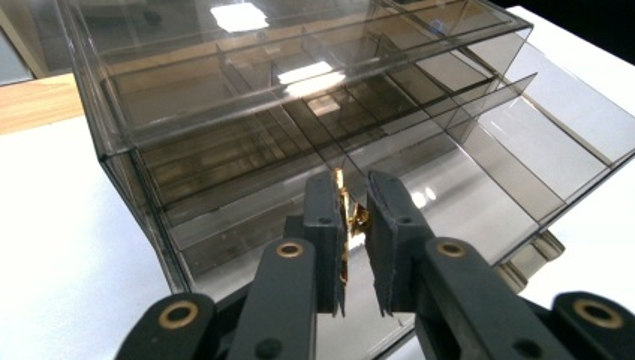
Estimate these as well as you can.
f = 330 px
far object the point at (x=120, y=56) vs the point at (x=21, y=254)	the point at (x=21, y=254)
far object the point at (x=228, y=314) vs the point at (x=604, y=134)	the point at (x=604, y=134)
far object the point at (x=111, y=276) vs the point at (x=497, y=329)	the point at (x=111, y=276)
line length the point at (x=111, y=276) to the point at (x=604, y=134)	279 mm
camera range to the point at (x=465, y=75)	203 mm
true distance the point at (x=120, y=56) to the point at (x=465, y=75)	187 mm
